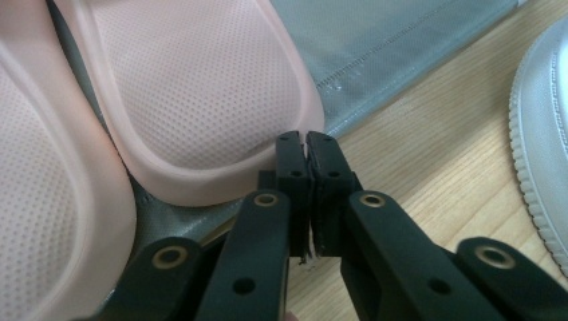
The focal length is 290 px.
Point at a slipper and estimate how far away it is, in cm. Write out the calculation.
Position in the image: (204, 86)
Endpoints: (104, 117), (290, 39)
Span in the image = sqrt((290 - 104)**2 + (117 - 39)**2) = 202 px
Actual span ~ 8.1 cm
Distance from the camera = focal length * actual span / span in the image = 290 * 8.1 / 202 = 11.6 cm
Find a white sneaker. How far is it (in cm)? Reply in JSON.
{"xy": [539, 96], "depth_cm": 13.2}
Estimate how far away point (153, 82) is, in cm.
11.4
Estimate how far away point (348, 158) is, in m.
0.141
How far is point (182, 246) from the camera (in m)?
0.060
